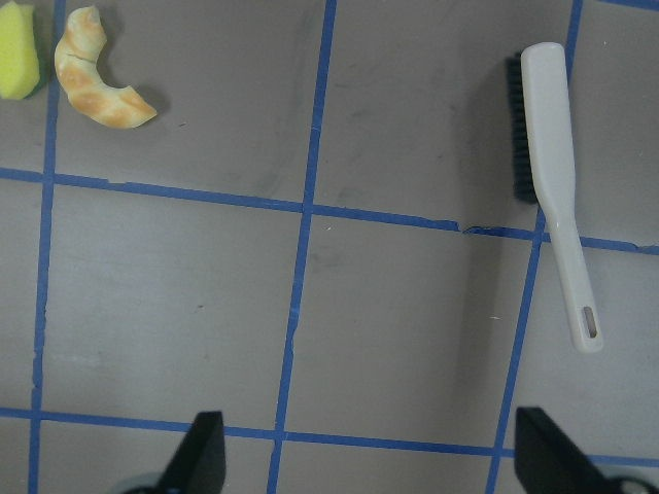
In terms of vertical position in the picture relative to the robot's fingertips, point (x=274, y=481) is further down.
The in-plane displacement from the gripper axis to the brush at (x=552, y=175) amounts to 19 cm right and 10 cm up.
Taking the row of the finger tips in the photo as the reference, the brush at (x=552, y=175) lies above it.
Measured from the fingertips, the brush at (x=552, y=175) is 35 cm away.
